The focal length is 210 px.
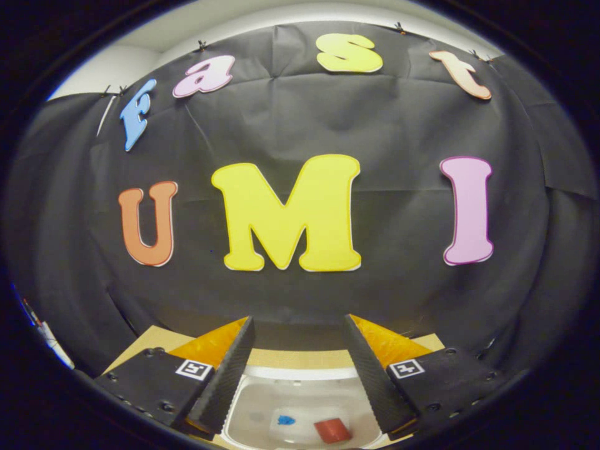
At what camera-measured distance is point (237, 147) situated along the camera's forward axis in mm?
440

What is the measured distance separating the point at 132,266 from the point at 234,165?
1.868 feet

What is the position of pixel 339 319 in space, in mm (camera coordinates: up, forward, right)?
(-286, 472, 105)

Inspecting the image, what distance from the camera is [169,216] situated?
0.492 m

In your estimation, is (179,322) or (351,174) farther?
(179,322)

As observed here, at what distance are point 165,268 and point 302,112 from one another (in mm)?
632

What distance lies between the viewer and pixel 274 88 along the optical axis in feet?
1.318

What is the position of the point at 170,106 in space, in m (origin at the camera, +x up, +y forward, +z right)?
(0.454, 0.439, -0.429)

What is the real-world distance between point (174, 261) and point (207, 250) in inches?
5.53

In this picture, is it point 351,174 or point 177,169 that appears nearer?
point 351,174

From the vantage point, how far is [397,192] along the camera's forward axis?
1.323 feet

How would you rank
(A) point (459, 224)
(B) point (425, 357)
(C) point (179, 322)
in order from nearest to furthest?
(B) point (425, 357)
(A) point (459, 224)
(C) point (179, 322)

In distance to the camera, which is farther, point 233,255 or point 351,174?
point 233,255

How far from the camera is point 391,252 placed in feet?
1.389

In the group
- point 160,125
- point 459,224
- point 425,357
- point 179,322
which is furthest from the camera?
point 179,322

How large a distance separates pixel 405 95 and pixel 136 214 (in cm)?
89.0

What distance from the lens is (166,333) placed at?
56.2 cm

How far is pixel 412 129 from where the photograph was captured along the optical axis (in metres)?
0.370

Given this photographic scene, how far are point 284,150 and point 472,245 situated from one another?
20.75 inches

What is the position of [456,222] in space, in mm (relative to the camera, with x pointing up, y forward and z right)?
(10, 363, 367)

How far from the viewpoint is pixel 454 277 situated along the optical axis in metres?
0.391

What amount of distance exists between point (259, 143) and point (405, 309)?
60.5 centimetres

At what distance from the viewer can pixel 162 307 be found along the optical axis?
535 mm
